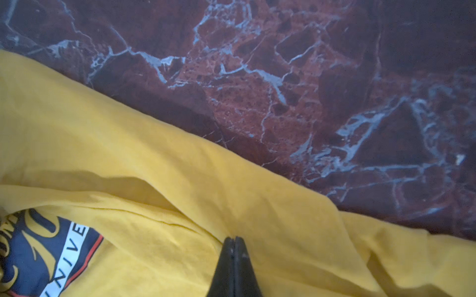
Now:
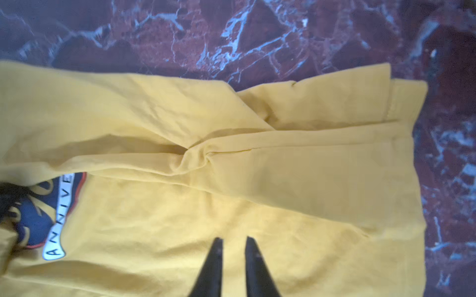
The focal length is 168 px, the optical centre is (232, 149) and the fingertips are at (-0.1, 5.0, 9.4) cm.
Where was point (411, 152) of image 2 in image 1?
out of view
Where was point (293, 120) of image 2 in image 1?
[414, 288]
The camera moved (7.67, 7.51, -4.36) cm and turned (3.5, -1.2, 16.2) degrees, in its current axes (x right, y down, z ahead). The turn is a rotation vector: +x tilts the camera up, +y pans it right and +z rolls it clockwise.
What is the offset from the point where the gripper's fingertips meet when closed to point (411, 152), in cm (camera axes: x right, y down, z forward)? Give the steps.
Match in image 1: out of view, so can't triangulate
Depth by eye ≈ 12.2 cm
Right of the camera = (x - centre x) * depth / focal length = (411 - 232) * 12.2 / 168 = 13.0 cm
Down from the camera = (y - centre y) * depth / focal length = (152 - 149) * 12.2 / 168 = 0.2 cm
Offset = (right, down, depth) - fingertips = (13.0, 0.2, 12.2) - (-0.1, 5.0, 9.4) = (13.1, -4.8, 2.8) cm
If I closed now, would that point be between the fingertips? no
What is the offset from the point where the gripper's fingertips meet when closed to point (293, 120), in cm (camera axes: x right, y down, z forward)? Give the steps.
Match in image 1: (414, 288)
Lens distortion: small
Without the rotation = (414, 288) rotated by (-3.5, 1.2, -16.2) degrees = (466, 248)
Parallax in x = 466 - 293 = 173 px
Pixels from centre = 466 - 232 = 234 px
Depth = (focal length * move right - pixels from centre * move ahead) / parallax = (168 * 7.67 - 234 * (-4.36)) / 173 = (1288.56 - (-1020.24)) / 173 = 2308.8 / 173 = 13.3 cm
Right of the camera ≈ 5.0 cm
Down from the camera ≈ -2.2 cm
Offset = (right, down, depth) - fingertips = (5.0, -2.2, 13.3) - (-0.1, 5.0, 9.4) = (5.1, -7.2, 3.9) cm
If I closed now, would that point be between the fingertips? no
